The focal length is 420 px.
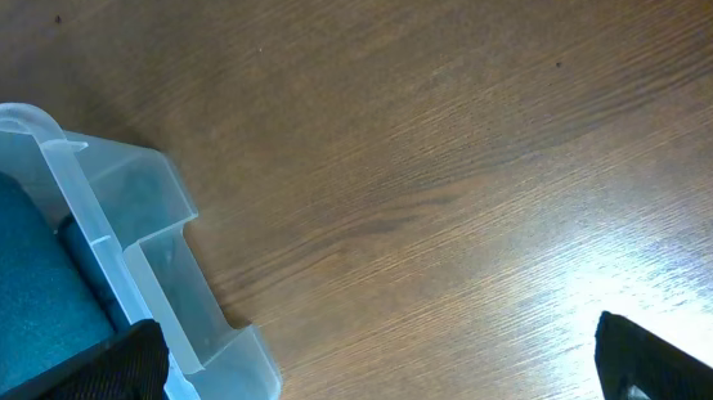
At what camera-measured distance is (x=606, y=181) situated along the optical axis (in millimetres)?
319

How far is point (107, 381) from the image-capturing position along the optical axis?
7.7 centimetres

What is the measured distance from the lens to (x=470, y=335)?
1.122ft

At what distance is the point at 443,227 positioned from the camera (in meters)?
0.336

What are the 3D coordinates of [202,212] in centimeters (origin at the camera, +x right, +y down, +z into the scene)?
(-13.0, 1.1, 35.7)

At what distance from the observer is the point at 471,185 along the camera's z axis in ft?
1.085

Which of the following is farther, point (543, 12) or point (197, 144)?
point (197, 144)

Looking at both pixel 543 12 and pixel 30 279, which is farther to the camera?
pixel 543 12

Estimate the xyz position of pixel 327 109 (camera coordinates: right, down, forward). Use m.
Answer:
(-0.023, -0.073, 0.337)

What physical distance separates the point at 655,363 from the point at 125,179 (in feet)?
0.979

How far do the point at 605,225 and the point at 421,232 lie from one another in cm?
14.3

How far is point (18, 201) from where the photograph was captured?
0.256 m

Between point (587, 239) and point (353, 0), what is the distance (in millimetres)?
265

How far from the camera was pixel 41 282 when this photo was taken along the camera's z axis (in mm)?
245

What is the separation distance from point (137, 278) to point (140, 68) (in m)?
0.207

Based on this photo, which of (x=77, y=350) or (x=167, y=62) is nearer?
(x=77, y=350)

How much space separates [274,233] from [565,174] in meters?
0.239

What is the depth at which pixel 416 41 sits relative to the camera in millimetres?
325

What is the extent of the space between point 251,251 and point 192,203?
65 mm

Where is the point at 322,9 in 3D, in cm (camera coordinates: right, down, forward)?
(-2.7, -15.3, 33.0)

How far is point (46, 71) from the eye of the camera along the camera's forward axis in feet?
1.185
